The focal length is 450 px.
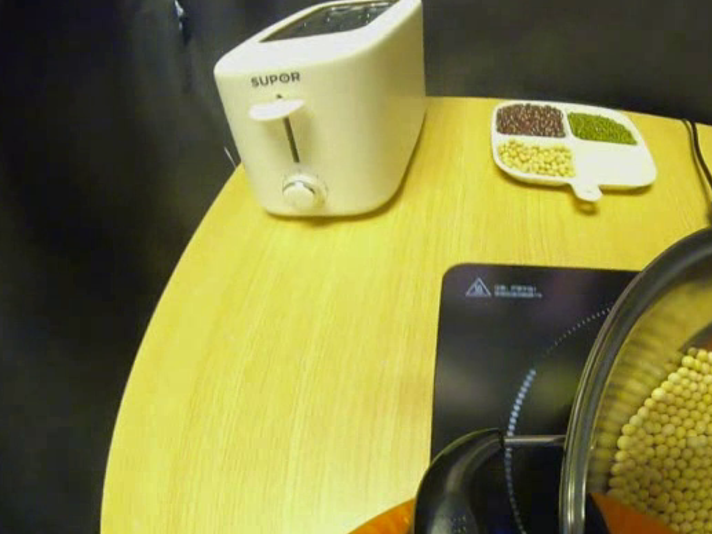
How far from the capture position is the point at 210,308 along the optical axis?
31.2cm

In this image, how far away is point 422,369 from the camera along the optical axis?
250mm

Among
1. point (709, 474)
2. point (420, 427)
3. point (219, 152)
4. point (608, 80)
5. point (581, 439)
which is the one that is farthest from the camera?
point (219, 152)

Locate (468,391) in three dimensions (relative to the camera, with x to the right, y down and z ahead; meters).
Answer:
(0.050, 0.065, 0.190)

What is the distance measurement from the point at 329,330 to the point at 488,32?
1.245ft

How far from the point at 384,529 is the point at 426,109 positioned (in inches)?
17.89

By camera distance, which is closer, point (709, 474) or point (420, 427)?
point (709, 474)

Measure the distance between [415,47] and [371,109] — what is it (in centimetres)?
12.9

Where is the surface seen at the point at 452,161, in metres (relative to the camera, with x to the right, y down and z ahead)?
(0.082, -0.109, 0.383)

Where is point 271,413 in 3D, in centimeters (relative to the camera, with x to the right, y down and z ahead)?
(-5.5, 9.5, 24.8)

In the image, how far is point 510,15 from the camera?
37.4 cm

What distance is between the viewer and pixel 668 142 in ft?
1.207

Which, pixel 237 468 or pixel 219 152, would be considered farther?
pixel 219 152

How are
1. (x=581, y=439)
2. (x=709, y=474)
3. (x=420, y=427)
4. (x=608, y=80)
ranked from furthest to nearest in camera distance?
(x=608, y=80) > (x=420, y=427) > (x=709, y=474) > (x=581, y=439)

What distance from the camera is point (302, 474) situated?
219 millimetres

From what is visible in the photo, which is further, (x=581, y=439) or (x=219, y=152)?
(x=219, y=152)

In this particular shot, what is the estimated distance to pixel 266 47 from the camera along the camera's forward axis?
259 millimetres

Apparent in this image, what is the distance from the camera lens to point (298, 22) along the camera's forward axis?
1.074 ft

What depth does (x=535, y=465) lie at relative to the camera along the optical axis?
0.516 feet

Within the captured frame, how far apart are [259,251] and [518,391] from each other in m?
0.232

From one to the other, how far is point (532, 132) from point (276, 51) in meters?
0.255

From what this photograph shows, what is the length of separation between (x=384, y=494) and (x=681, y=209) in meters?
0.346

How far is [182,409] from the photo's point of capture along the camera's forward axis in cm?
26.1
